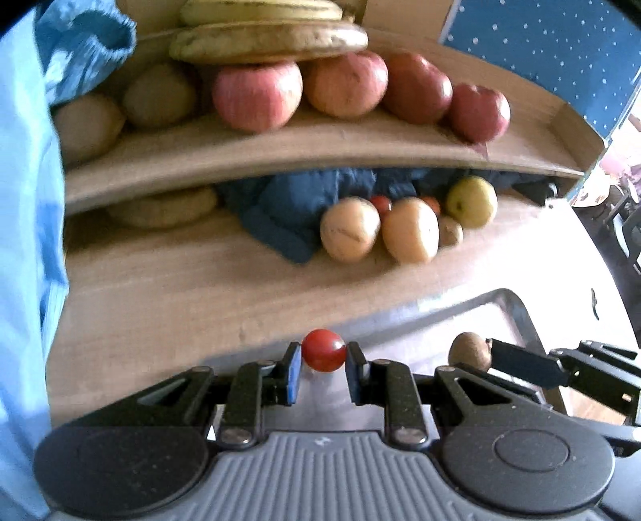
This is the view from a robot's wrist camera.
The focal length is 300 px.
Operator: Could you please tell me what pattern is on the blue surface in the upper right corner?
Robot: It has a scattering of small white specks on a blue background.
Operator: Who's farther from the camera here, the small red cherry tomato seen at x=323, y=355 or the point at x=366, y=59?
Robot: the point at x=366, y=59
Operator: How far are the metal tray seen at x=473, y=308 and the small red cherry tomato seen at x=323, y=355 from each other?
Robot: 165 millimeters
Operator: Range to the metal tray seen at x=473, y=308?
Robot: 235 millimeters
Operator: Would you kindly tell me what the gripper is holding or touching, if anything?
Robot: The gripper is holding a small, round red item that looks like a cherry tomato between its fingertips.
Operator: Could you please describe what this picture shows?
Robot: A black and grey robotic gripper is in front of a wooden shelf stocked with fruit and other produce, with a metal tray below and blue fabric nearby.
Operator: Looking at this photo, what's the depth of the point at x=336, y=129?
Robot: 213 millimeters
